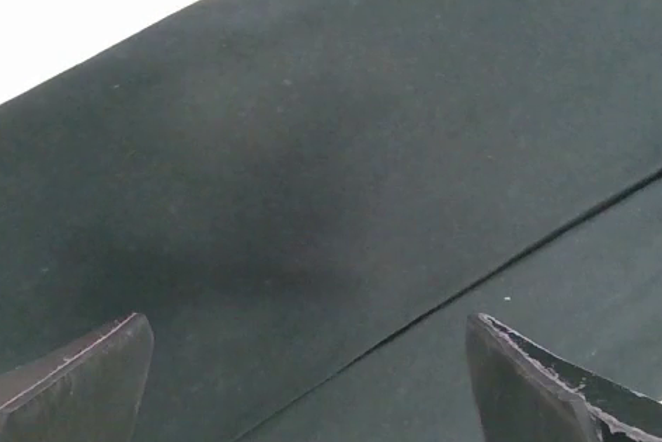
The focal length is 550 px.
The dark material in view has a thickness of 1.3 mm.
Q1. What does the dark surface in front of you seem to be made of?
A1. Some kind of fabric.

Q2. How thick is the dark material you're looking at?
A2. The dark material is 1.3 mm thick.

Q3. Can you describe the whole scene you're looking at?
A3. A dark, fabric-like surface fills most of the view, with a dark diagonal line across its lower right and a few pale specks on it. The top left corner is bright white. Two worn gripper fingers reach in from the bottom left and bottom right, with nothing held between them.

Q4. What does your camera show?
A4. It shows a dark grey-green, cloth-like surface with a crease or seam running across it, and two gripper fingers at the bottom of the view.

